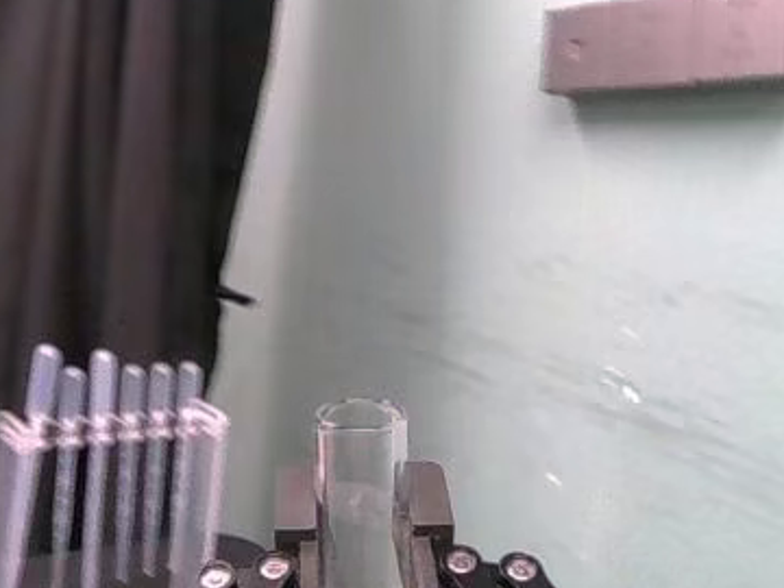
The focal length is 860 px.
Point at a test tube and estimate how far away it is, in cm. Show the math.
Position in the image: (360, 562)
Edges: (321, 532), (393, 532)
Apparent span = 393 − 321 = 72 px
Physical span ≈ 1.3 cm
Depth = focal length × physical span ÷ apparent span = 860 × 1.3 ÷ 72 = 15.5 cm
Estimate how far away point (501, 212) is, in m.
1.00
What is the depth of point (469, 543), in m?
1.01
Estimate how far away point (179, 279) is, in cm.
100.2
